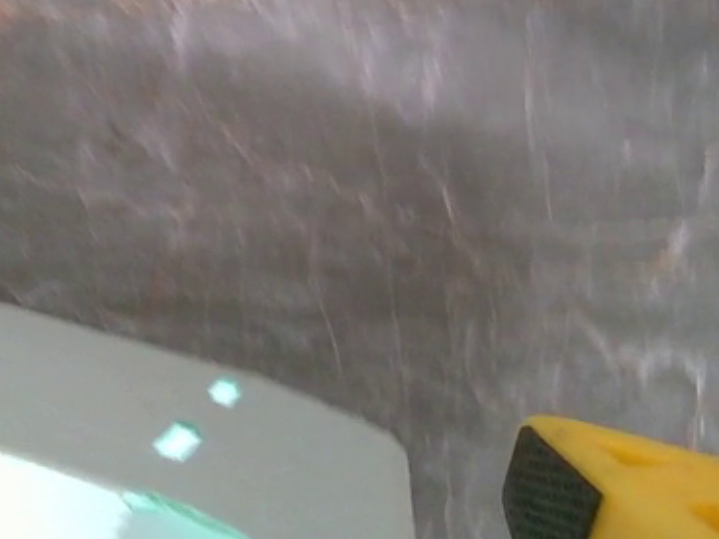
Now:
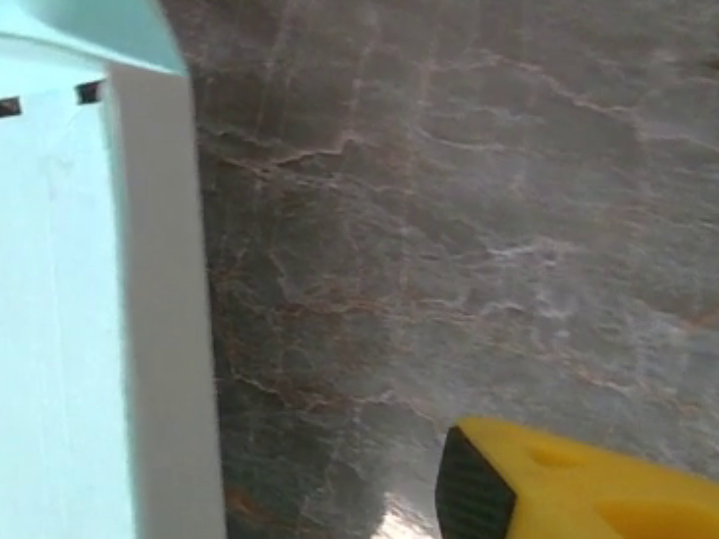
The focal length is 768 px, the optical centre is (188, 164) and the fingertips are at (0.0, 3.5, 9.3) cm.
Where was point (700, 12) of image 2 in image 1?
[96, 115]
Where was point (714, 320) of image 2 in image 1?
[150, 313]
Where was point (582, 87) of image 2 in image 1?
[46, 176]
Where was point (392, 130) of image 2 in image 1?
out of view
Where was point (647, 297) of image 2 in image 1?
[111, 308]
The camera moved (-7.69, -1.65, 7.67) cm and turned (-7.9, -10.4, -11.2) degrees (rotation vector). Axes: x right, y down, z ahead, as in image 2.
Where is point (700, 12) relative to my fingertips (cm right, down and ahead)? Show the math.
Same point in image 1: (96, 115)
Lens distortion: small
Without the rotation = (96, 115) rotated by (7.9, 10.4, 11.2) degrees = (257, 4)
Disparity in x = 257 - 700 = -443 px
Pixels from centre = 257 - 188 = 69 px
Depth = (focal length × move right - pixels from centre × move ahead) / disparity = (768 × (-7.69) - 69 × 7.67) / (-443) = (-5905.92 - 529.23) / (-443) = -6435.15 / (-443) = 14.5 cm
Right of the camera = (x - centre x) × depth / focal length = (700 - 188) × 14.5 / 768 = 9.7 cm
Down from the camera = (y - centre y) × depth / focal length = (12 - 164) × 14.5 / 768 = -2.9 cm
From the fingertips = (right, down, depth) - fingertips = (9.7, -2.9, 14.5) - (0.0, 3.5, 9.3) = (9.7, -6.4, 5.2) cm
Between the fingers? no
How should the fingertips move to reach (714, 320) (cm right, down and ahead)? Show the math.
Same point in image 1: (150, 313)
Lens distortion: small
Without the rotation = (150, 313) rotated by (7.9, 10.4, 11.2) degrees = (271, 210)
Disparity in x = 271 - 714 = -443 px
Pixels from centre = 271 - 188 = 83 px
Depth = (focal length × move right - pixels from centre × move ahead) / disparity = (768 × (-7.69) - 83 × 7.67) / (-443) = (-5905.92 - 636.61) / (-443) = -6542.53 / (-443) = 14.8 cm
Right of the camera ≈ 10.3 cm
Down from the camera ≈ 3.0 cm
From the fingertips = (right, down, depth) - fingertips = (10.3, 3.0, 14.8) - (0.0, 3.5, 9.3) = (10.3, -0.5, 5.5) cm
Between the fingers? no
